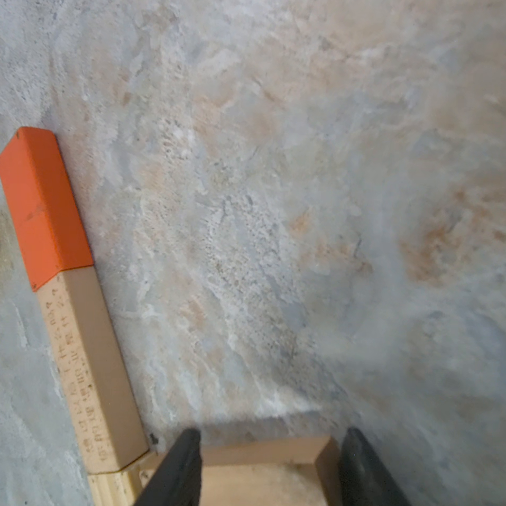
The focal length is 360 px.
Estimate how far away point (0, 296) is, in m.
0.207
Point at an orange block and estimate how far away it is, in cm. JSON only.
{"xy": [30, 166], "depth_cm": 14.7}
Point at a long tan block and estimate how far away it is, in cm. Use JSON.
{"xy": [83, 340], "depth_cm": 14.0}
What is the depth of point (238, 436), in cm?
12.0
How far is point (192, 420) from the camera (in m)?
0.131
